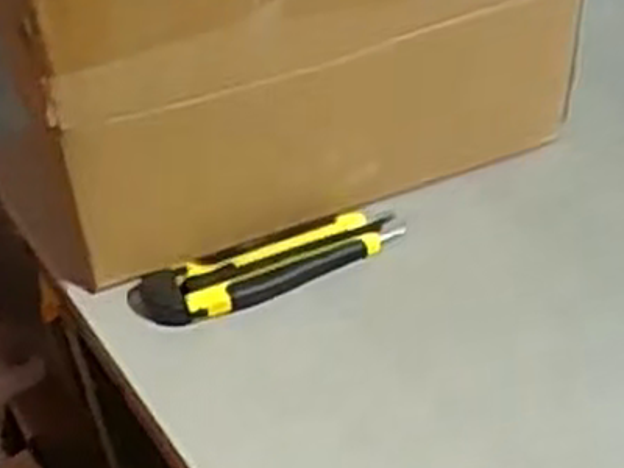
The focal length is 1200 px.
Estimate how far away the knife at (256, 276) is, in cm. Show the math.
Edge pixels: (135, 311), (403, 226)
Real span across the view ≈ 16.1 cm
Span in pixels = √((403 − 135)² + (311 − 226)²) = 281 px
Distance from the camera = focal length × real span ÷ span in pixels = 1200 × 16.1 ÷ 281 = 68.8 cm
